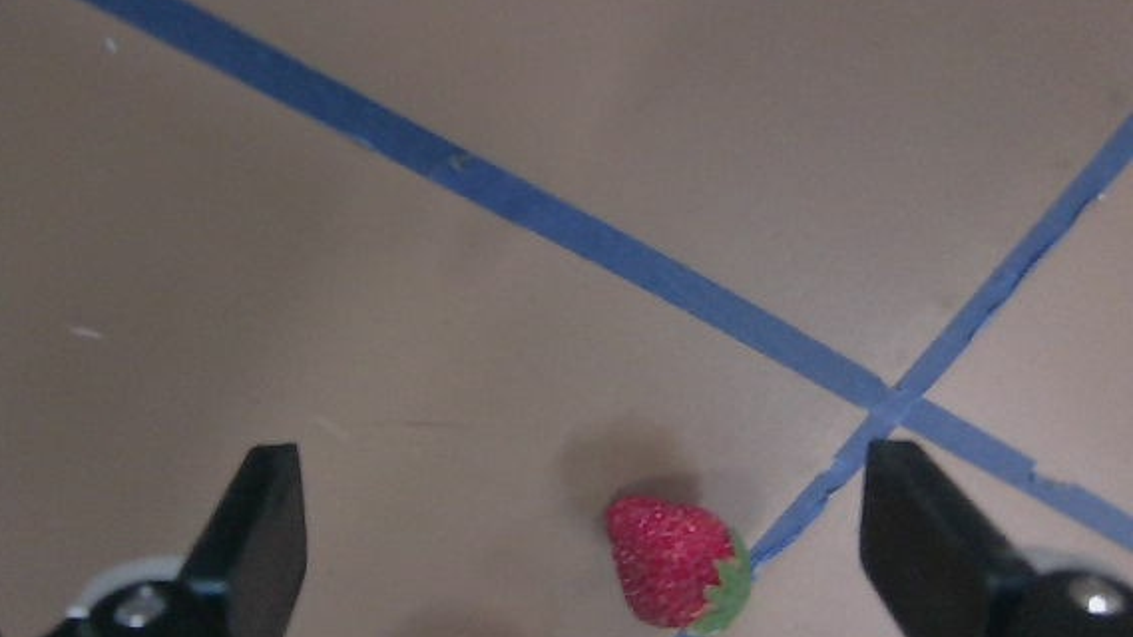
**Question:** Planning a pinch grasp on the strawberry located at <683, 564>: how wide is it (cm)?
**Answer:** 3.4

